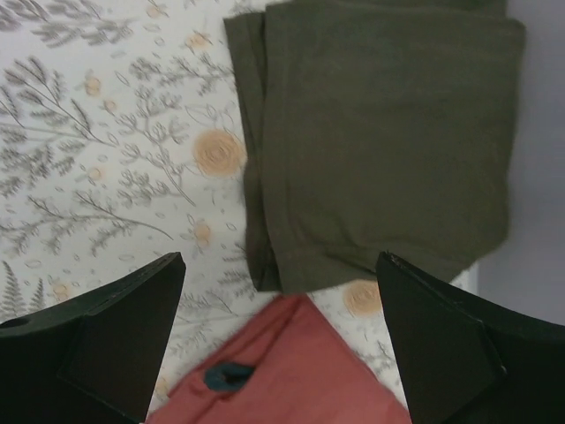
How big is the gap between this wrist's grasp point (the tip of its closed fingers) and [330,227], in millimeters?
134

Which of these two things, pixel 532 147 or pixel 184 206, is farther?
pixel 532 147

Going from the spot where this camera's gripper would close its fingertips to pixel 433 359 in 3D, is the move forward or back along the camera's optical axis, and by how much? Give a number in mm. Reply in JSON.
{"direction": "back", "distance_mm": 55}

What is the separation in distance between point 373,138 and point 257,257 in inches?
5.30

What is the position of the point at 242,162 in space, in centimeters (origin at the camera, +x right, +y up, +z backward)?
(-3.4, 4.5, -29.0)

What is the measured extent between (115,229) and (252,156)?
0.124 m

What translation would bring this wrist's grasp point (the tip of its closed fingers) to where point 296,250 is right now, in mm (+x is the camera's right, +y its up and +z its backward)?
(12, -8, -121)

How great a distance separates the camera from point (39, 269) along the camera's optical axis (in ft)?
0.864

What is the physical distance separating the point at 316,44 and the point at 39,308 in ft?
0.967

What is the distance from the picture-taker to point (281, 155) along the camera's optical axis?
0.267 m

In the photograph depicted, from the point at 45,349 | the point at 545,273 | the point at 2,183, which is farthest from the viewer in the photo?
the point at 545,273

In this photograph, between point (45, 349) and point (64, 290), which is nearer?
point (45, 349)

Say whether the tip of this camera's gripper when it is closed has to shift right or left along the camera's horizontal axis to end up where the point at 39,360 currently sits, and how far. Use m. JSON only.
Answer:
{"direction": "left", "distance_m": 0.043}

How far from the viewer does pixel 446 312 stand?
8.6 cm

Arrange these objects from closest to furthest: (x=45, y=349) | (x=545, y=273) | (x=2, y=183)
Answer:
(x=45, y=349), (x=2, y=183), (x=545, y=273)

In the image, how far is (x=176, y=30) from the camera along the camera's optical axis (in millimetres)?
275

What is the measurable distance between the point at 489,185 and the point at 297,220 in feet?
0.617

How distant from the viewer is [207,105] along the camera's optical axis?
0.927 ft

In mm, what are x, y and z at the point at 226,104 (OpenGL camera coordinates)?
(-47, 92, -285)

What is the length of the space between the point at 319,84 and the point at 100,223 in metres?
0.203

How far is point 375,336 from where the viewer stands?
322mm

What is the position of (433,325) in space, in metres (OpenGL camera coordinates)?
(0.041, -0.030, -0.094)

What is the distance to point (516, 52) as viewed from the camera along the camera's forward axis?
31.3 centimetres

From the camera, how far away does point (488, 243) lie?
1.027 ft

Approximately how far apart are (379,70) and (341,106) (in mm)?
42

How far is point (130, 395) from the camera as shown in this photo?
0.321 ft
